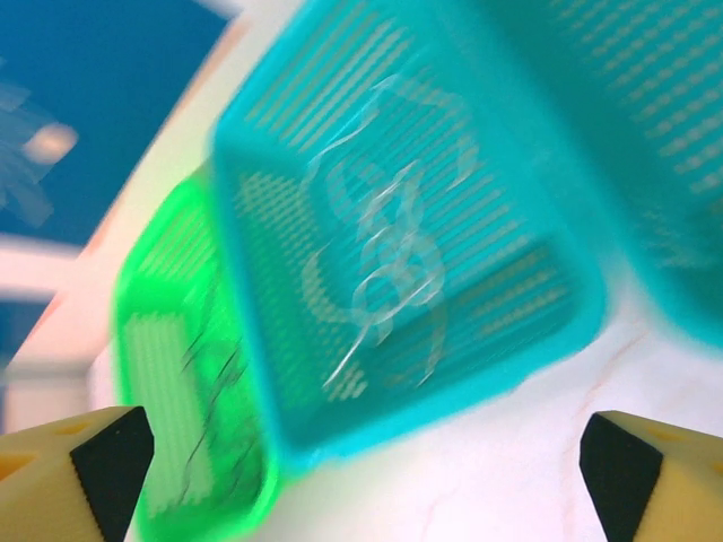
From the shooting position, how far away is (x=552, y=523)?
0.952ft

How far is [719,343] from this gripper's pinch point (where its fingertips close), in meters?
0.154

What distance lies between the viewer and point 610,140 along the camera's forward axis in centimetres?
29.5

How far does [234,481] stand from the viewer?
0.513 m

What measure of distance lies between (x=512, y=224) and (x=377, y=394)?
184mm

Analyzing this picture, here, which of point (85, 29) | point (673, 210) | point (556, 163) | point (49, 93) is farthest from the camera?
point (49, 93)

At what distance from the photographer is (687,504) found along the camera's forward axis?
0.214 feet

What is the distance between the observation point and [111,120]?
1.528 ft

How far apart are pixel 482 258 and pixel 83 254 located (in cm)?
56.8

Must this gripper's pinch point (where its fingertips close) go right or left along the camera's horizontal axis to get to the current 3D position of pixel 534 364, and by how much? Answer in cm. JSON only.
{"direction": "right", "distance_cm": 8.3}

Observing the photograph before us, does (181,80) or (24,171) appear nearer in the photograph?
(181,80)

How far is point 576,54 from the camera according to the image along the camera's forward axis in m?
0.318

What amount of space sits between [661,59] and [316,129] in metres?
0.305

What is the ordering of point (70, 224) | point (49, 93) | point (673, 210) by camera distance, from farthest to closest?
point (70, 224)
point (49, 93)
point (673, 210)

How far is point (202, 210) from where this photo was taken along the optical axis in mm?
534

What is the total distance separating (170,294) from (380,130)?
0.387m

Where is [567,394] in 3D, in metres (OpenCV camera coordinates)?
(0.139, 0.083, 0.295)

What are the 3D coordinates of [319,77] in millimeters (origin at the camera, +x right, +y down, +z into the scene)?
(-39, -186, 425)

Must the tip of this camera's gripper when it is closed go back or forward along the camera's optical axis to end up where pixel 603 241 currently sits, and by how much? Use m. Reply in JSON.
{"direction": "forward", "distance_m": 0.104}

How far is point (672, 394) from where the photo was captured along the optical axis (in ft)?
0.844

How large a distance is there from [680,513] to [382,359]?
0.334 meters

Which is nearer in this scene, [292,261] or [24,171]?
[292,261]

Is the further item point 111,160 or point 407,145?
point 111,160

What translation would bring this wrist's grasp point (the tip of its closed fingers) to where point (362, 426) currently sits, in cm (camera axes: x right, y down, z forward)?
(0.0, 6.3, 18.2)

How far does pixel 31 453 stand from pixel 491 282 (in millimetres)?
308

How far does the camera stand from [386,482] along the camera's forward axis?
0.381m

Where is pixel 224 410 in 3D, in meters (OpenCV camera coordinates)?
(-0.168, 0.173, 0.550)
